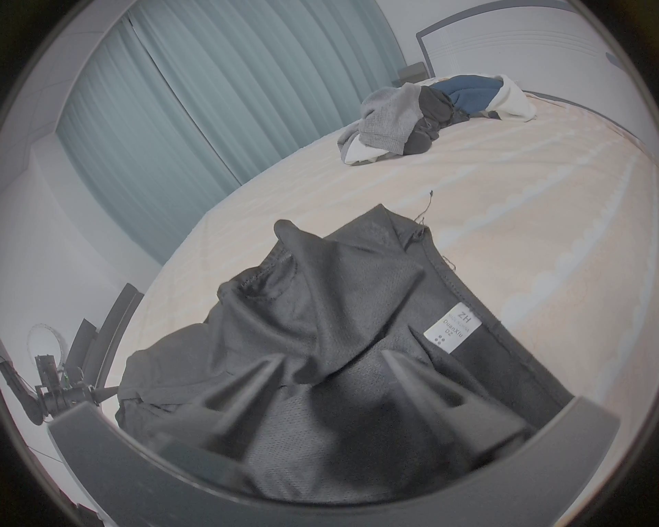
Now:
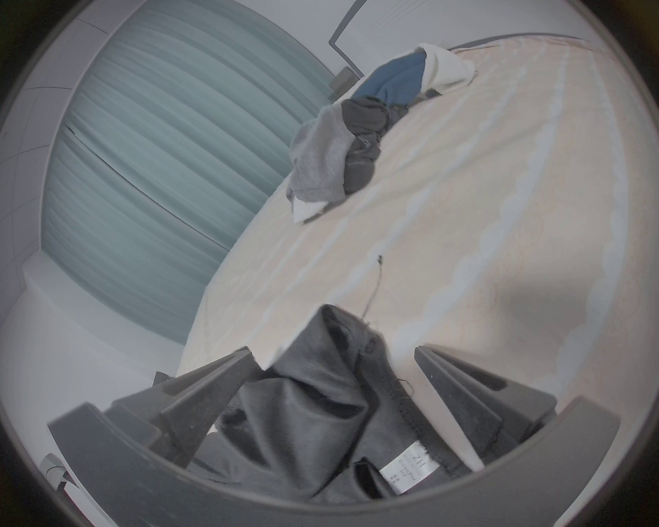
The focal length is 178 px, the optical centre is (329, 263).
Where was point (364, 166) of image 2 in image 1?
[426, 138]
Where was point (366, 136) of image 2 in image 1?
[430, 120]
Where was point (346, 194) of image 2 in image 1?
[403, 152]
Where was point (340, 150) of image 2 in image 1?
[412, 118]
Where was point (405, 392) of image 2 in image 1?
[448, 268]
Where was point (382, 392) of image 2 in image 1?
[429, 266]
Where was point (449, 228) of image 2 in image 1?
[486, 188]
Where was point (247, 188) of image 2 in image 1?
[283, 133]
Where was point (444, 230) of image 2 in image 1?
[483, 188]
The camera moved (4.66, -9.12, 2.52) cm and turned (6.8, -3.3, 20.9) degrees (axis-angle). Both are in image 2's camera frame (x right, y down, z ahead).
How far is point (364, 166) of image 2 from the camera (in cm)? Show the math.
Match in image 1: (426, 138)
Lens distortion: too large to triangulate
Depth ≈ 23.4 cm
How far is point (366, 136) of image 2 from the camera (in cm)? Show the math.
Match in image 1: (430, 120)
Lens distortion: too large to triangulate
Depth ≈ 28.1 cm
